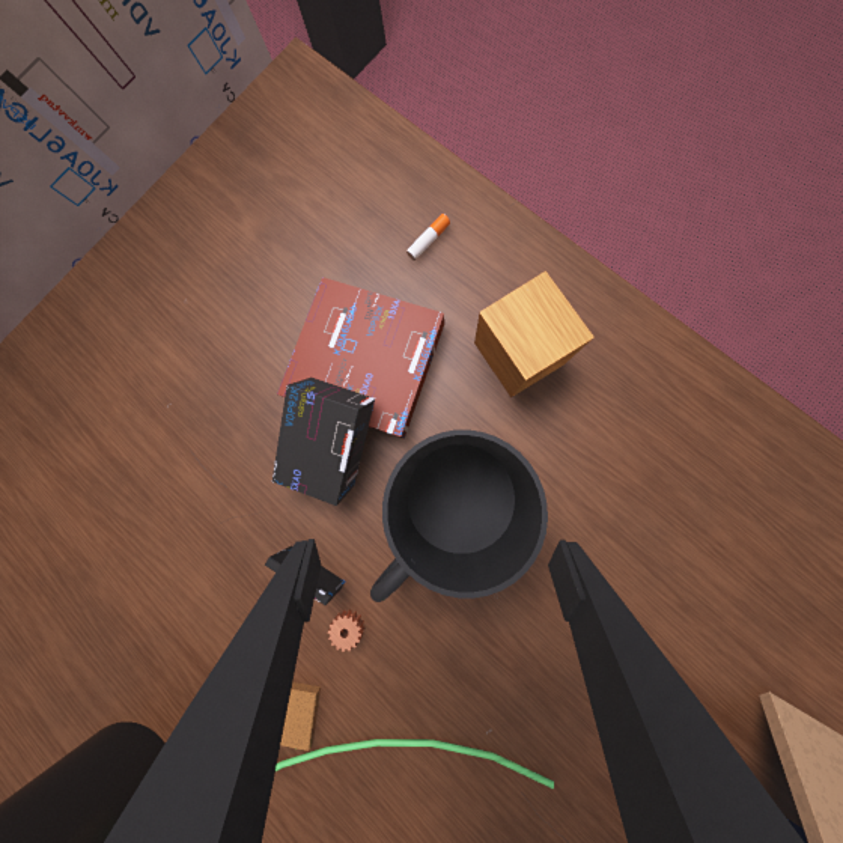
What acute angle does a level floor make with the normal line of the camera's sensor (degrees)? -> 81°
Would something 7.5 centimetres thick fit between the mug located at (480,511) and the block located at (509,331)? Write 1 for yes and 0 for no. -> 0
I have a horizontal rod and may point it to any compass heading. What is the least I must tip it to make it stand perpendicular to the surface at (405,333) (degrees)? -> 90°
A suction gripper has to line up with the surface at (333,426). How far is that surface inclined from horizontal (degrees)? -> 24°
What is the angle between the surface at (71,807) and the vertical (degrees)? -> 0°
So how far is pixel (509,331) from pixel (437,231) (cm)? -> 13.1 centimetres
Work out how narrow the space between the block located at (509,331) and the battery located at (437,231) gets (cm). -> 8.8 centimetres
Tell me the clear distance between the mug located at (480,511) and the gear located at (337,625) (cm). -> 4.6 centimetres
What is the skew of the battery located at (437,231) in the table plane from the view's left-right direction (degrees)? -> 47°
